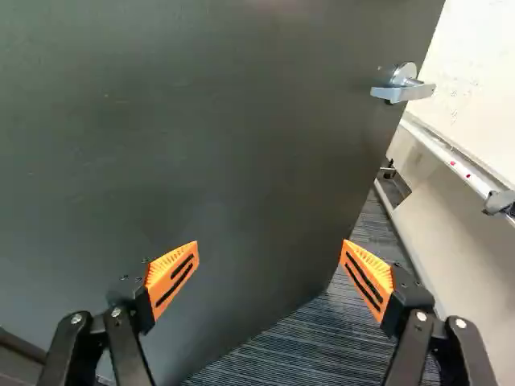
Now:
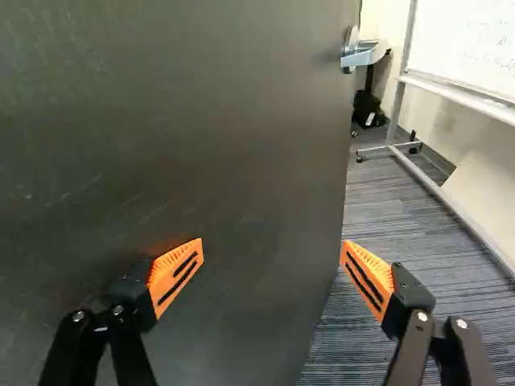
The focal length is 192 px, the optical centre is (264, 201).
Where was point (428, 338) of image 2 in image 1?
on the gripper
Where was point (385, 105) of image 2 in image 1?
hidden
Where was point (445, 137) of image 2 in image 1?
[412, 168]
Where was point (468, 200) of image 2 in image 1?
[410, 221]
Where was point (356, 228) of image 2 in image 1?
hidden
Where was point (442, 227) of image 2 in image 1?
[384, 240]
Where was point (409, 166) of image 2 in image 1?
[376, 187]
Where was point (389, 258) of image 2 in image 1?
hidden
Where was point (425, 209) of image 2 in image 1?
[376, 223]
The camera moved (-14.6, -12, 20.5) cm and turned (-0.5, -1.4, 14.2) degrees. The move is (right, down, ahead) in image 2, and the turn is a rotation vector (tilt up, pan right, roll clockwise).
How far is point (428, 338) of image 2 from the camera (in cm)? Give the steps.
In image 1: it moves with the camera, so can't triangulate
Estimated depth ≈ 9.0 cm
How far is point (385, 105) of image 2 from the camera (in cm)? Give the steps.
In image 1: hidden, so can't triangulate
Estimated depth ≈ 224.7 cm
